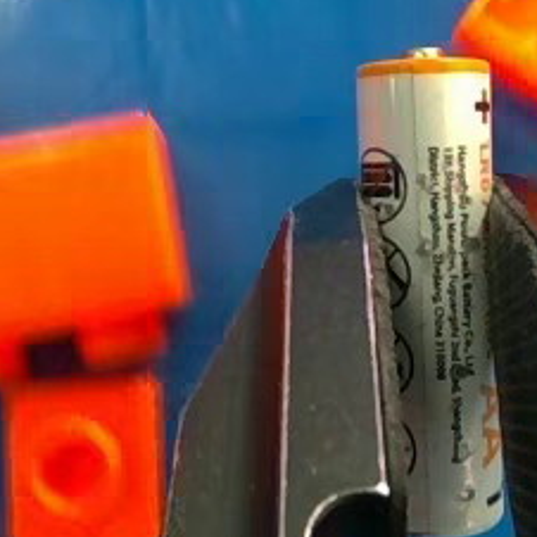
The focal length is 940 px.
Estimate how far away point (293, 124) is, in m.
0.125
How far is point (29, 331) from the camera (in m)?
0.107
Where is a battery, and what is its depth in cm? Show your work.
Pixel: (421, 141)
Edges: (422, 50), (439, 535)
Apparent size = sqrt((439 - 422)^2 + (535 - 50)^2) = 485 px
Actual size ≈ 5.0 cm
Depth = focal length * actual size / apparent size = 940 * 5.0 / 485 = 9.7 cm
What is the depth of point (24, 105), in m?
0.126
